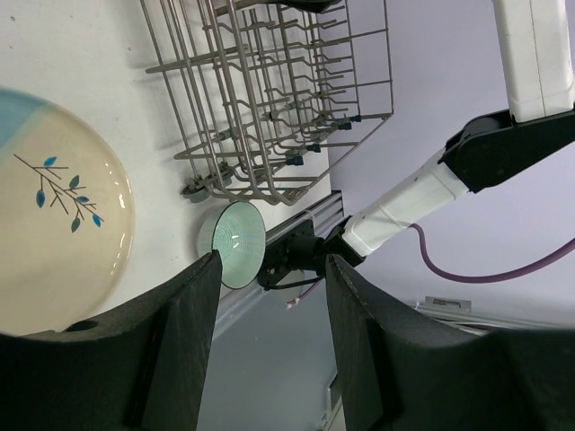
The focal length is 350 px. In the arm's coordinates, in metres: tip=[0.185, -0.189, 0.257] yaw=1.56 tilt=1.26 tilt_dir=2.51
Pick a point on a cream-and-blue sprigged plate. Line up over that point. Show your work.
Cream-and-blue sprigged plate: at (66, 206)
Where the gripper would land: (5, 238)
Gap right in the image ≈ 0.045 m
Gap up in the image ≈ 0.026 m
Image right, in the arm's axes = (cos(yaw), sin(yaw)) = (cos(1.56), sin(1.56)) = (0.011, 1.000)
Image up, in the arm's axes = (-sin(yaw), cos(yaw)) = (-1.000, 0.011)
Move = gap right × image right + gap up × image up = 0.045 × (0.011, 1.000) + 0.026 × (-1.000, 0.011) = (-0.026, 0.045) m
Goal = tip + move = (0.185, -0.189) + (-0.026, 0.045) = (0.159, -0.144) m
Length of the move = √((-0.026)² + 0.045²) = 0.052 m
Lined up already (within 0.02 m)? 0.052 ≥ 0.02, so no
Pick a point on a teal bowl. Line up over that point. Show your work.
Teal bowl: at (232, 231)
Where the gripper would land: (5, 238)
Gap right in the image ≈ 0.250 m
Gap up in the image ≈ 0.001 m
Image right, in the arm's axes = (cos(yaw), sin(yaw)) = (cos(1.56), sin(1.56)) = (0.011, 1.000)
Image up, in the arm's axes = (-sin(yaw), cos(yaw)) = (-1.000, 0.011)
Move = gap right × image right + gap up × image up = 0.250 × (0.011, 1.000) + 0.001 × (-1.000, 0.011) = (0.002, 0.250) m
Goal = tip + move = (0.185, -0.189) + (0.002, 0.250) = (0.187, 0.061) m
Length of the move = √(0.002² + 0.250²) = 0.250 m
Lined up already (within 0.02 m)? 0.250 ≥ 0.02, so no
